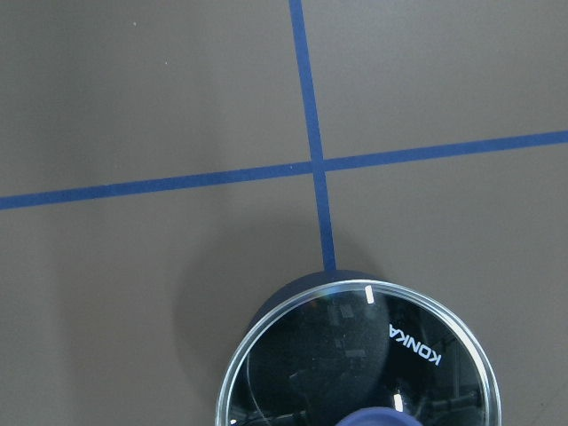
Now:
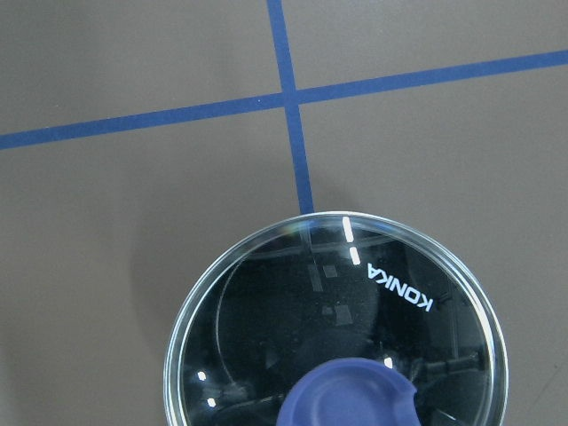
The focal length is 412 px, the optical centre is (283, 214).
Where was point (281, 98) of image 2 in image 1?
[310, 165]
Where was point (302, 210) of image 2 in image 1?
[325, 263]
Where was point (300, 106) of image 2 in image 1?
[326, 173]
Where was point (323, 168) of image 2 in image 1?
[344, 226]
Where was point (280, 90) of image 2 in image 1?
[309, 159]
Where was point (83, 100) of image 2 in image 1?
[139, 162]
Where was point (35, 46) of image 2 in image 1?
[98, 114]
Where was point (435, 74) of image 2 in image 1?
[443, 150]
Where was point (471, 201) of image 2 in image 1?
[472, 258]
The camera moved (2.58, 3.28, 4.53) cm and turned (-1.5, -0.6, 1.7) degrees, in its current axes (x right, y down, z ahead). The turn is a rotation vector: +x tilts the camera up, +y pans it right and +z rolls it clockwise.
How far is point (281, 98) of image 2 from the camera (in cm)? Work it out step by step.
Same point in image 1: (310, 165)
Lens distortion: small
Corrected for the turn = (310, 165) rotated by (1.5, 0.6, -1.7) degrees = (313, 153)
Disparity in y = 153 - 98 = 55 px
Pixels from centre = 153 - 214 = -61 px
Depth = (focal length * move down - pixels from centre * move ahead) / disparity = (412 * 3.28 - (-61) * 4.53) / 55 = (1351.36 - (-276.33)) / 55 = 1627.69 / 55 = 29.6 cm
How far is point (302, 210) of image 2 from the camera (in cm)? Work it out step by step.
Same point in image 1: (325, 263)
Lens distortion: small
Corrected for the turn = (325, 263) rotated by (1.5, 0.6, -1.7) degrees = (331, 251)
Disparity in y = 251 - 210 = 41 px
Pixels from centre = 251 - 214 = 37 px
Depth = (focal length * move down - pixels from centre * move ahead) / disparity = (412 * 3.28 - 37 * 4.53) / 41 = (1351.36 - 167.61) / 41 = 1183.75 / 41 = 28.9 cm
